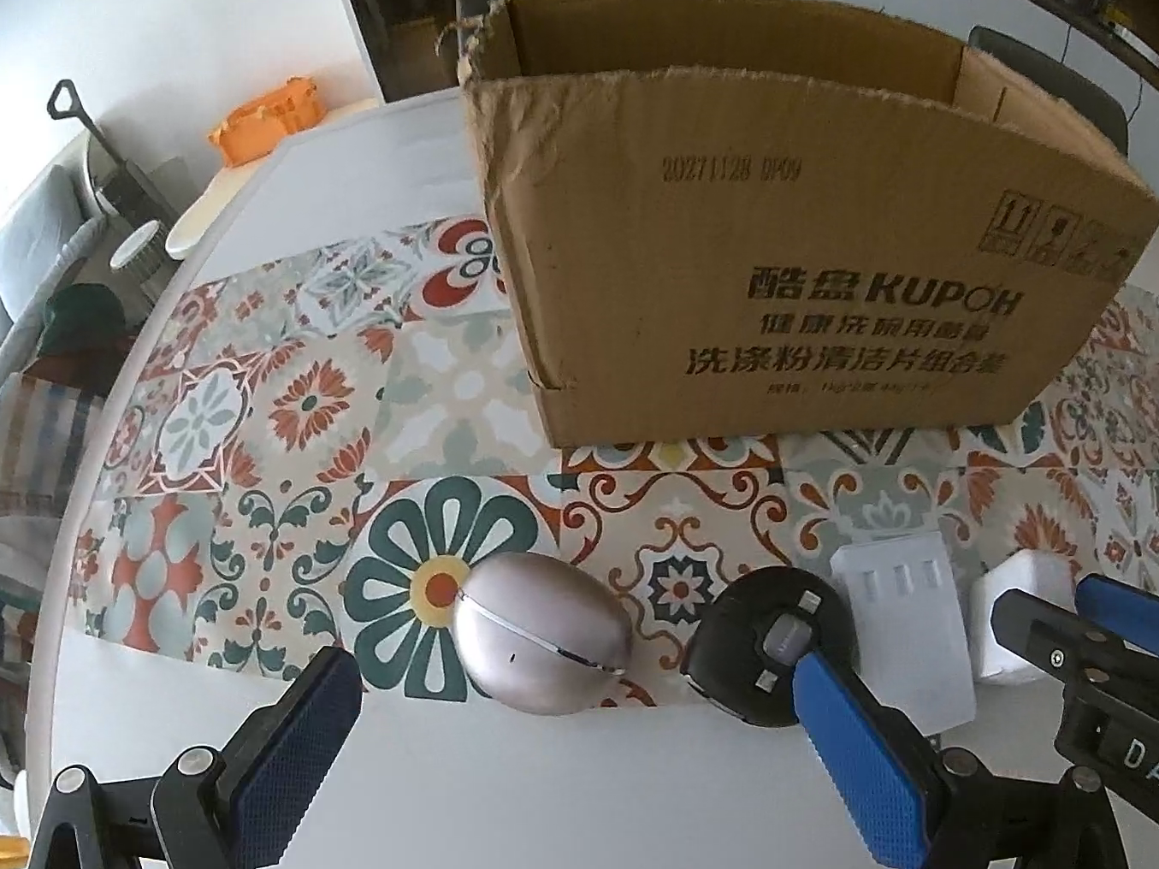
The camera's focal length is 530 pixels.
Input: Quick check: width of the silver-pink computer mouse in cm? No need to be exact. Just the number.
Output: 6
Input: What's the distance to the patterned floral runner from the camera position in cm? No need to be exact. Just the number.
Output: 24
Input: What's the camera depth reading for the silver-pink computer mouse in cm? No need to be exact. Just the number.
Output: 16
